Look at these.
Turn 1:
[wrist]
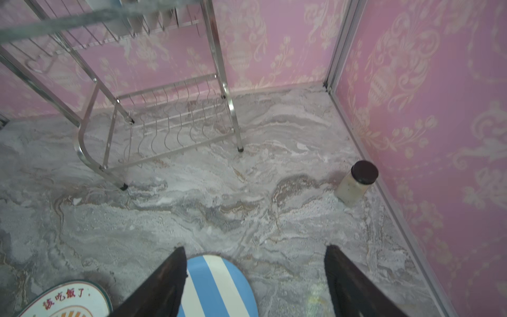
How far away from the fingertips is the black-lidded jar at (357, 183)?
Around 0.305 meters to the black-lidded jar at (357, 183).

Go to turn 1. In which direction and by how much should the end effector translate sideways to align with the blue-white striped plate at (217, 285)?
I'd say 0.067 meters left.

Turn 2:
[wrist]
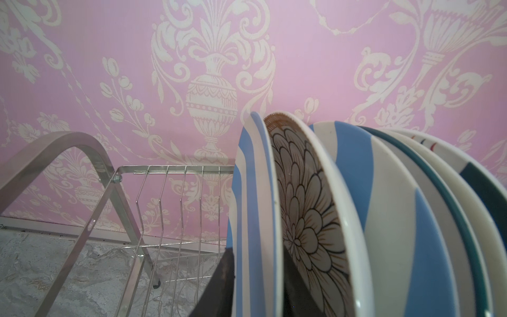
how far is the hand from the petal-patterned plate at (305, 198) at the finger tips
Close to 0.051 meters.

